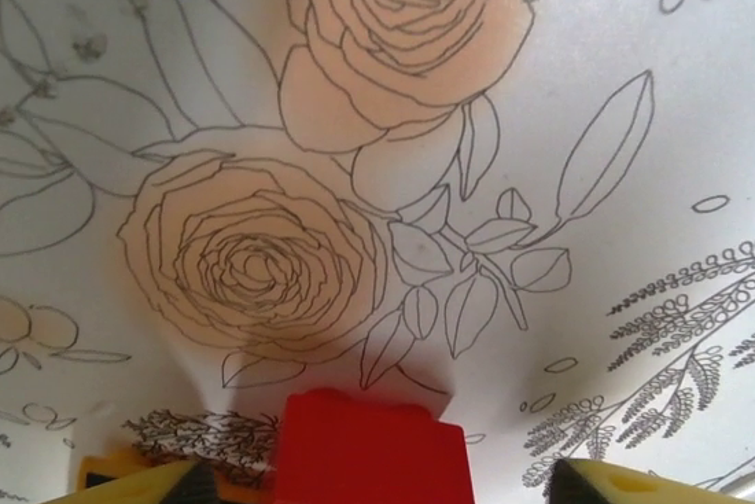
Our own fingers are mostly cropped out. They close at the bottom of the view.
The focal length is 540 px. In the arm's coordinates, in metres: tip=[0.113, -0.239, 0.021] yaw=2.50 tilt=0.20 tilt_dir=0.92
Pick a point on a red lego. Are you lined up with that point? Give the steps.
Red lego: at (368, 495)
Where the gripper would land: (382, 485)
Gap right in the picture: about -0.001 m
Gap up in the picture: about 0.012 m
Picture right, in the arm's axes = (cos(yaw), sin(yaw)) = (cos(2.50), sin(2.50)) = (-0.801, 0.598)
Picture up, in the arm's axes = (-sin(yaw), cos(yaw)) = (-0.598, -0.801)
Move = gap right * picture right + gap up * picture up = -0.001 * (-0.801, 0.598) + 0.012 * (-0.598, -0.801) = (-0.006, -0.010) m
Goal = tip + move = (0.113, -0.239) + (-0.006, -0.010) = (0.107, -0.249) m
Length of the move = sqrt((-0.006)^2 + (-0.010)^2) = 0.012 m
Lined up (within 0.02 m)? 0.012 < 0.02, so yes
